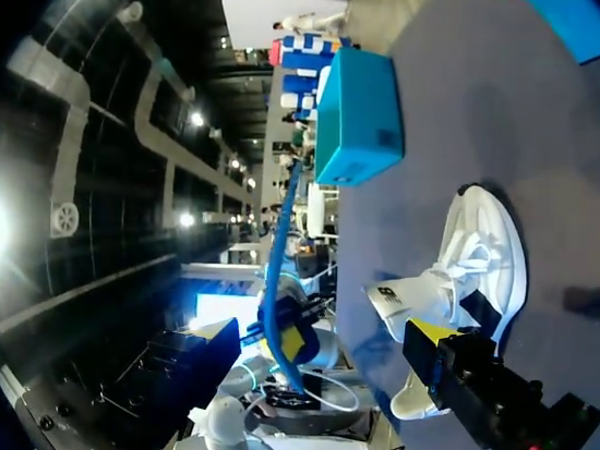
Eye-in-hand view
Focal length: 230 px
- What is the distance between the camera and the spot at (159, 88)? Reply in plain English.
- The distance from the camera to the spot at (159, 88) is 4.570 meters.
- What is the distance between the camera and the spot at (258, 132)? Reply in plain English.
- The distance from the camera to the spot at (258, 132) is 7.347 meters.
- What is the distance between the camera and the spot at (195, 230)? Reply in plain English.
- The distance from the camera to the spot at (195, 230) is 6.900 meters.
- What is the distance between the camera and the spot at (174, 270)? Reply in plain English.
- The distance from the camera to the spot at (174, 270) is 5.958 meters.
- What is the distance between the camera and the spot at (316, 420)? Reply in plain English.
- The distance from the camera to the spot at (316, 420) is 2.029 meters.
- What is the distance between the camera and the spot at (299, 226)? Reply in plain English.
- The distance from the camera to the spot at (299, 226) is 3.527 meters.
